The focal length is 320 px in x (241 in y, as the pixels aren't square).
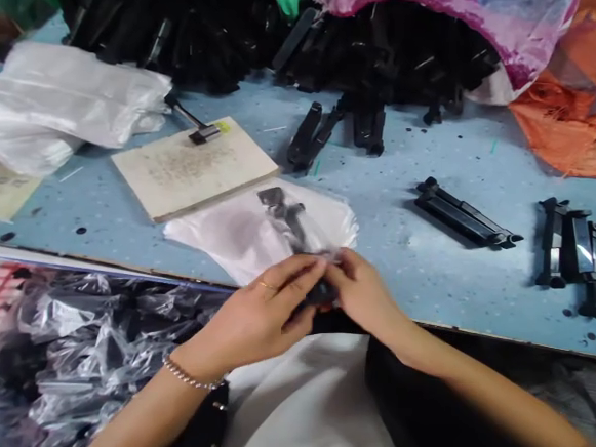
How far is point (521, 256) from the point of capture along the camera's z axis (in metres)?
0.450

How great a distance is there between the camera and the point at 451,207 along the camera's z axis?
17.37 inches

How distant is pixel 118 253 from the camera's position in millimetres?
476

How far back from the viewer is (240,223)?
1.478 feet

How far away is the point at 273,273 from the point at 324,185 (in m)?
0.221

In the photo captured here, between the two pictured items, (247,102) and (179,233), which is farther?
(247,102)

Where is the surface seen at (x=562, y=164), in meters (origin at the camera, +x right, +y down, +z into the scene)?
(0.416, -0.123, 0.462)

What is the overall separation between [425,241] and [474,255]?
0.075 metres

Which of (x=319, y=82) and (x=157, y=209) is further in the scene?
(x=319, y=82)

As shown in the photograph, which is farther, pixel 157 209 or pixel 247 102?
pixel 247 102

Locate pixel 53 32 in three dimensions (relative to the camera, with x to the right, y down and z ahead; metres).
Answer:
(-0.468, -0.489, 0.617)

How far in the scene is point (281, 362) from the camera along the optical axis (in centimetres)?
47.3

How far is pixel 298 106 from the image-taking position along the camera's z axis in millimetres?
529

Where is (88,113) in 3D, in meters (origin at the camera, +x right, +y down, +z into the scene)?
(-0.289, -0.204, 0.457)

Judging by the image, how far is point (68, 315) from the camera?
2.449 ft

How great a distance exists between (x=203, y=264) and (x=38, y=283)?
2.106 feet

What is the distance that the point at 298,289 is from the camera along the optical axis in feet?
1.042

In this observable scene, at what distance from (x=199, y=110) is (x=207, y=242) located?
299mm

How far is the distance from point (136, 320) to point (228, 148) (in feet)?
1.819

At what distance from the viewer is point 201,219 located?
461 millimetres

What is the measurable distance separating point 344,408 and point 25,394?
0.871m
